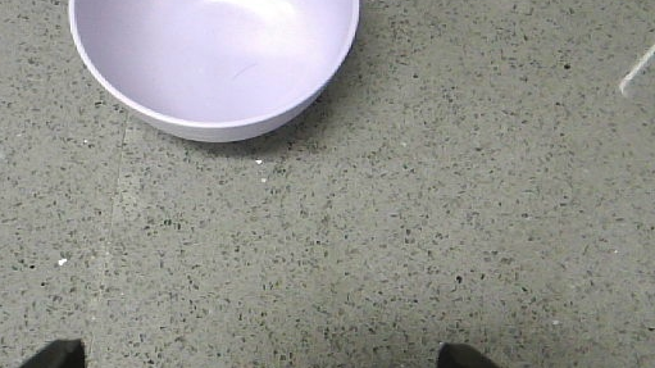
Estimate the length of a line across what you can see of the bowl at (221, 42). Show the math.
Real size ≈ 12.3 cm
Opposite edges: (76, 42), (351, 42)
Size in the image = 351 − 76 = 275 px
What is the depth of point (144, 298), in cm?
30.6
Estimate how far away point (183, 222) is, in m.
0.318
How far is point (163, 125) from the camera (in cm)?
27.9
